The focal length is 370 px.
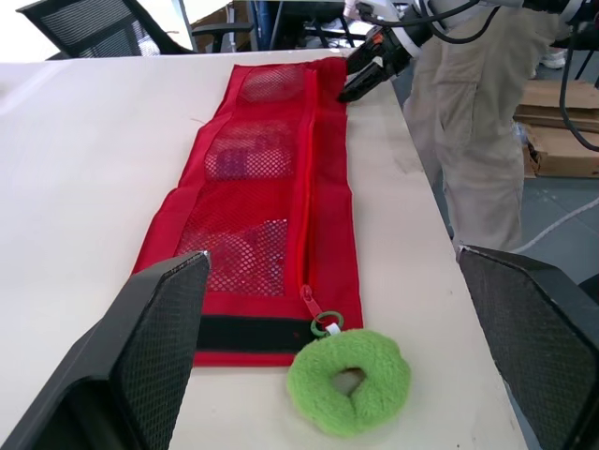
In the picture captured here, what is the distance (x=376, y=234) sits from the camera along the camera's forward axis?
1.045ft

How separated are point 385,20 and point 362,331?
374 millimetres

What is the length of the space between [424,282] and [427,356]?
61 mm

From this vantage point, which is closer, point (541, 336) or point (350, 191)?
point (541, 336)

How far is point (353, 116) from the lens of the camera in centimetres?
46.6

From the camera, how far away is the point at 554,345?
0.065 meters

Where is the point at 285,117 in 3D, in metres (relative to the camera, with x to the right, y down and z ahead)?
(-0.018, -0.129, 0.440)

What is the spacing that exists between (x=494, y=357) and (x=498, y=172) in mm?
866

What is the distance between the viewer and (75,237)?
325mm

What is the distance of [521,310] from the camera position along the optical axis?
75mm

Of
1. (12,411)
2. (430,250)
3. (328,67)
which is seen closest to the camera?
(12,411)

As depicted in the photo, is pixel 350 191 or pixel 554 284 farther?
pixel 350 191

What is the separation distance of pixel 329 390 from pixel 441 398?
0.069 meters

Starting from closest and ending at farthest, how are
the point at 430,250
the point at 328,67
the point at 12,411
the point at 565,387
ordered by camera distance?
the point at 565,387 → the point at 12,411 → the point at 430,250 → the point at 328,67

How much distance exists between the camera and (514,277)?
0.078 metres

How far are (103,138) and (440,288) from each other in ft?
1.404

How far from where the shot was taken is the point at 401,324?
0.256 meters

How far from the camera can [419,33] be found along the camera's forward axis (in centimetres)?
42.2

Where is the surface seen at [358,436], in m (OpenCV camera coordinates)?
(0.033, 0.119, 0.206)

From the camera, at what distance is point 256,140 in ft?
1.322

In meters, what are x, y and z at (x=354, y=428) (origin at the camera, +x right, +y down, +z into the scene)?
(0.029, 0.110, 0.198)

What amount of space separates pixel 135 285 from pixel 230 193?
0.911ft

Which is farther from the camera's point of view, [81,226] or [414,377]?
[81,226]
